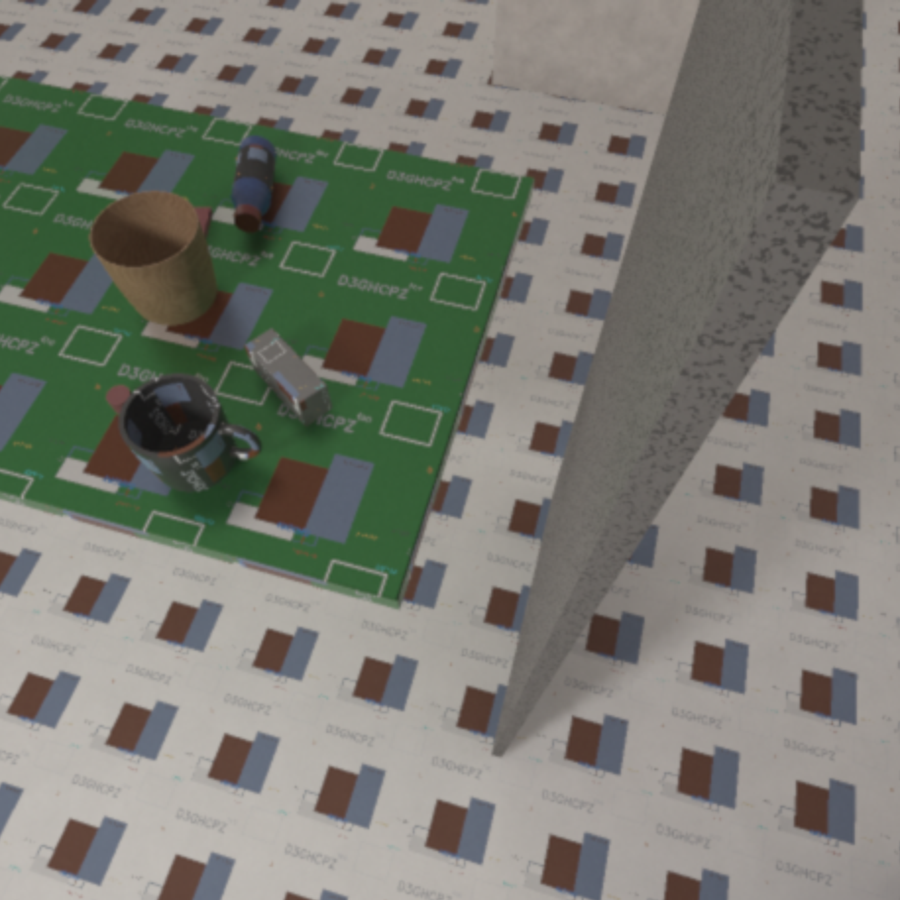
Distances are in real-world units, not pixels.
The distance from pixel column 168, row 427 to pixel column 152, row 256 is 225 mm.
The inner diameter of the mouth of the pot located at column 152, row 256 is 103 mm.
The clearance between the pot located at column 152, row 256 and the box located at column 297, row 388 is 94 mm.
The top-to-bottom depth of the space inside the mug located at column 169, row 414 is 69 mm.
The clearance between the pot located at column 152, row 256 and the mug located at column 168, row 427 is 116 mm.
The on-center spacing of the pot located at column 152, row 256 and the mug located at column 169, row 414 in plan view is 212 mm.
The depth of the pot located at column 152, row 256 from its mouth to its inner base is 88 mm.
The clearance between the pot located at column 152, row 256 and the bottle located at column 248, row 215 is 54 mm.
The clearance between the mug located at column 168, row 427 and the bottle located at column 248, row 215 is 247 mm.
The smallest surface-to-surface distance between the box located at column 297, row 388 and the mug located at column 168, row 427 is 50 mm.
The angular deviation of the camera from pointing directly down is 29 degrees.
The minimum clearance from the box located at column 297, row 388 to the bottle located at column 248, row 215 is 171 mm.
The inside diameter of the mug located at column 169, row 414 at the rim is 78 mm.
